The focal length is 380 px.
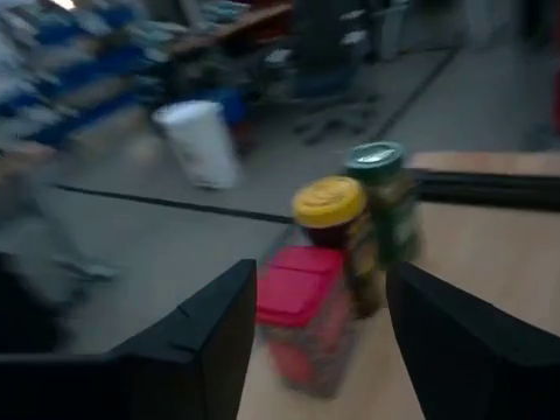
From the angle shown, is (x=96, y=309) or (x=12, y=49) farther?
(x=12, y=49)

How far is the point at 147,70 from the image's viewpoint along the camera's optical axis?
3.616 metres

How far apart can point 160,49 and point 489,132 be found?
285.8 cm

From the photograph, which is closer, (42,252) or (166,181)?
(42,252)

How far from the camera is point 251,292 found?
0.091 meters

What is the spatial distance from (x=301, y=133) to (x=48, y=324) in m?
2.367

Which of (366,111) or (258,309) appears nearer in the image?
(258,309)

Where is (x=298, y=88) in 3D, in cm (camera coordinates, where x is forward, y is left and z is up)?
(284.1, -13.9, 91.5)

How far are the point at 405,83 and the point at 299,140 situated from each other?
136.2cm

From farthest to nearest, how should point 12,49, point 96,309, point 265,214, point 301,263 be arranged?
point 12,49, point 265,214, point 96,309, point 301,263

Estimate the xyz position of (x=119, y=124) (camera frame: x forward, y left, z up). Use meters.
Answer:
(5.116, 2.143, 1.148)

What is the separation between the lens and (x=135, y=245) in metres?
2.540

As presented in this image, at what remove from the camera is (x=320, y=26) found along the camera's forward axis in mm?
2952

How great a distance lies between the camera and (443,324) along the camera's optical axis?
0.074 meters

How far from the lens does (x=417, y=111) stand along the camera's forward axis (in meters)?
3.041

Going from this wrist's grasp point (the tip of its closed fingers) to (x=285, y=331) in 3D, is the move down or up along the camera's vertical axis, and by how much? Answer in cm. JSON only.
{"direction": "down", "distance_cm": 5.0}

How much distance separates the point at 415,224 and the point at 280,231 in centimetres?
183.8

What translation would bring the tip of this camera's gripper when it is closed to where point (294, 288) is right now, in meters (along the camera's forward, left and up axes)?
(0.121, 0.004, -0.028)

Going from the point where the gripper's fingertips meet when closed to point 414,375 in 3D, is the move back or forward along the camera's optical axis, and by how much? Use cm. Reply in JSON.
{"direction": "back", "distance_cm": 2.0}

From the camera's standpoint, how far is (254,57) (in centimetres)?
336.1

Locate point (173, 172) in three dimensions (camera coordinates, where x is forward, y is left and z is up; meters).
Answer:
(3.503, 0.976, 0.348)

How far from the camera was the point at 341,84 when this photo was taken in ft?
9.010

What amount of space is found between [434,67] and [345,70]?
1586 millimetres

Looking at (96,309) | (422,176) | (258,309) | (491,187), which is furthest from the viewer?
(96,309)

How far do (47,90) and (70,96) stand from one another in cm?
25.6

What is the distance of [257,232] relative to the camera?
221.2 cm

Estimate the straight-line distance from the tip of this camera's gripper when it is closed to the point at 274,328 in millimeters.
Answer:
121
